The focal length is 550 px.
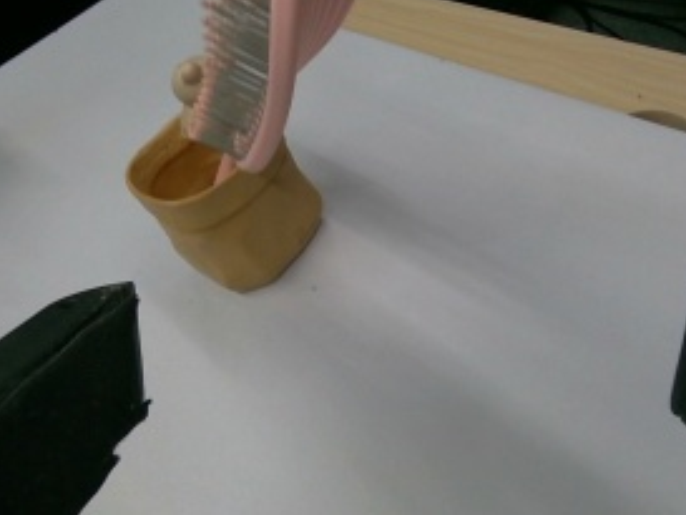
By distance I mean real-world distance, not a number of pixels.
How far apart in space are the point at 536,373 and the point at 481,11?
339 millimetres

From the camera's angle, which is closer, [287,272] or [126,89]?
[287,272]

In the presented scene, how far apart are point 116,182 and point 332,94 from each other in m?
0.167

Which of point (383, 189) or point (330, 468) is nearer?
point (330, 468)

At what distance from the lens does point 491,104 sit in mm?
352

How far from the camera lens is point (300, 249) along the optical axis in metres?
0.306

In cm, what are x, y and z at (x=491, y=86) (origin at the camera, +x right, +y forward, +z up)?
(9.9, 36.3, 11.4)

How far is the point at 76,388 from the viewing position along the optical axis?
0.070 m

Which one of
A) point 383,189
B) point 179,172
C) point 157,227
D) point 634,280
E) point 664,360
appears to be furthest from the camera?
point 157,227

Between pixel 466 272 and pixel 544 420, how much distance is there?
83 millimetres

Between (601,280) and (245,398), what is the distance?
0.181 metres

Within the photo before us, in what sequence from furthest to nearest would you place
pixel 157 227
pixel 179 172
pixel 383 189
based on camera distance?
pixel 157 227 → pixel 383 189 → pixel 179 172

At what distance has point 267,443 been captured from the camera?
25.0 cm

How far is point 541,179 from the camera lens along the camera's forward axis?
12.04 inches

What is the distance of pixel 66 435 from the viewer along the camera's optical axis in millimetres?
69

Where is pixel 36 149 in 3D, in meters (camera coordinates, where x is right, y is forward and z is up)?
(-0.248, 0.443, 0.087)

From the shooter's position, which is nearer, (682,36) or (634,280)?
(634,280)

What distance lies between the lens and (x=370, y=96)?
0.384m

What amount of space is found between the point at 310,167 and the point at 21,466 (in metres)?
0.305

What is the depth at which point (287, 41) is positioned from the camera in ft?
0.452

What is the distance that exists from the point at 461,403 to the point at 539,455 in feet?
0.124

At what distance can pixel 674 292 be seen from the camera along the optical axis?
0.248 m

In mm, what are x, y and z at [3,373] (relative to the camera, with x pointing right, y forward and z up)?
(-39, 62, -13)
